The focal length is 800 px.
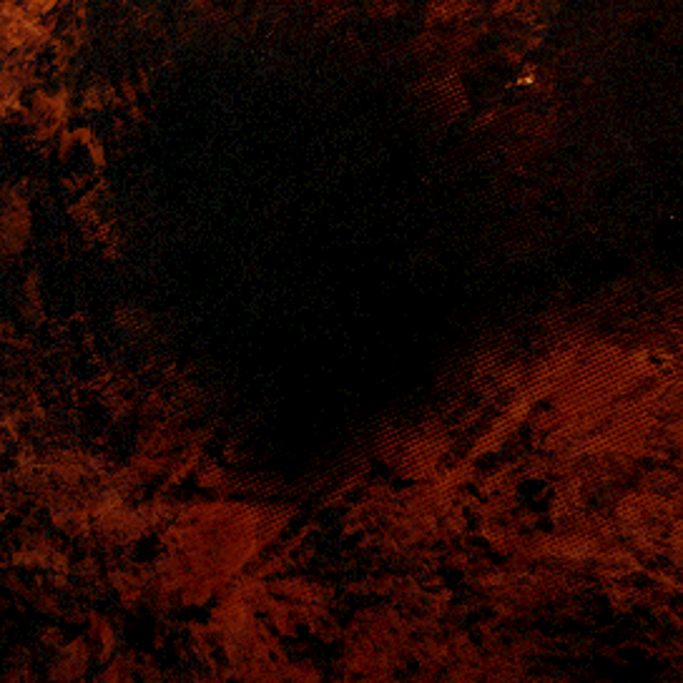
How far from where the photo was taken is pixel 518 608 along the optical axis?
1135 millimetres

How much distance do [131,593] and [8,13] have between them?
5.32 feet

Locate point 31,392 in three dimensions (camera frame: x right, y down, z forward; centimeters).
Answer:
(-66, 10, 181)

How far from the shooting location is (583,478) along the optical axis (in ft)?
3.65

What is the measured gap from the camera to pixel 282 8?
1448 millimetres

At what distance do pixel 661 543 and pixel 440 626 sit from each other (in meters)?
0.36

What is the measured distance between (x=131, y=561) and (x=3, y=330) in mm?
674

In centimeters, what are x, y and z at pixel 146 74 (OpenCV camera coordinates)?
(-40, -57, 170)

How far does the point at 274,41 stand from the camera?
1456mm

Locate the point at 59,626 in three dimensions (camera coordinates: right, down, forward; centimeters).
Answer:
(-53, 54, 161)

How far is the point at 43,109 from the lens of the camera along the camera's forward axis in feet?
6.64

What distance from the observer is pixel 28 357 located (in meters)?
1.84

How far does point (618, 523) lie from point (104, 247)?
1192mm

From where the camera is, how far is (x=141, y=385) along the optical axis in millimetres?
1667

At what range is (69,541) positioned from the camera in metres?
1.67

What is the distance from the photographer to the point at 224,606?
1.45 metres

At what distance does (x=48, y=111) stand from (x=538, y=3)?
130 cm
